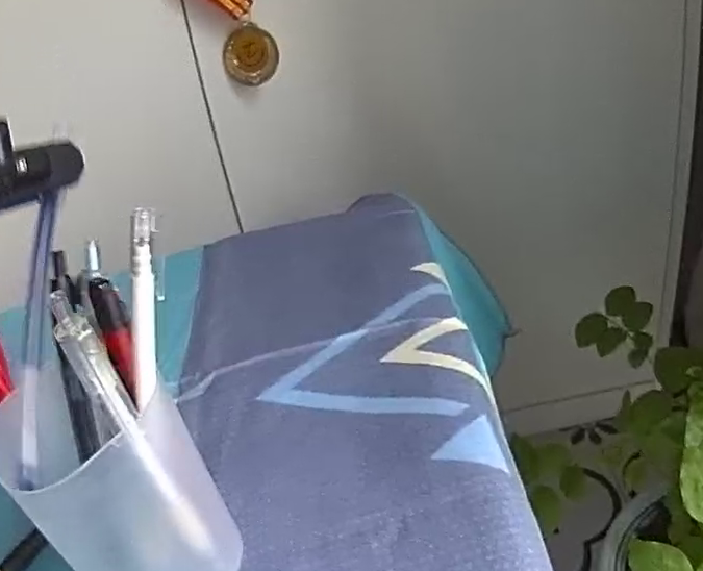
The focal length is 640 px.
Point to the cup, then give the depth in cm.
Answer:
(121, 509), 19.3 cm

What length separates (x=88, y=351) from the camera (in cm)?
17.2

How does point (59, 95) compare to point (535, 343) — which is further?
point (535, 343)

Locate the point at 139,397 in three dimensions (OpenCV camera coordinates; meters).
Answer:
(-0.068, 0.032, 0.194)

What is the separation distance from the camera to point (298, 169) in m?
0.696

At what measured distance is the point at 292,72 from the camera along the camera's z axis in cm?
63.9

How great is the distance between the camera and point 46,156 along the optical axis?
0.684ft

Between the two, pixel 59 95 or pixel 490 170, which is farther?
pixel 490 170

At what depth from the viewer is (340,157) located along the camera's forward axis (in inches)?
27.30

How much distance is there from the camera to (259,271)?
446 millimetres

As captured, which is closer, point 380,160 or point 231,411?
point 231,411

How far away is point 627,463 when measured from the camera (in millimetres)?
515

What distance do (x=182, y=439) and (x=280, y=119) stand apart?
50.1 cm

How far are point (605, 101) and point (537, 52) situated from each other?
102 mm

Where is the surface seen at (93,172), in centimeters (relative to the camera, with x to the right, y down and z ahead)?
(-28.5, -13.6, 66.6)

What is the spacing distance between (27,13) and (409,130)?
0.435 meters

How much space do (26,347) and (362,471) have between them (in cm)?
15.4

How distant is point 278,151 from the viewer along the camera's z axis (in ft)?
2.242
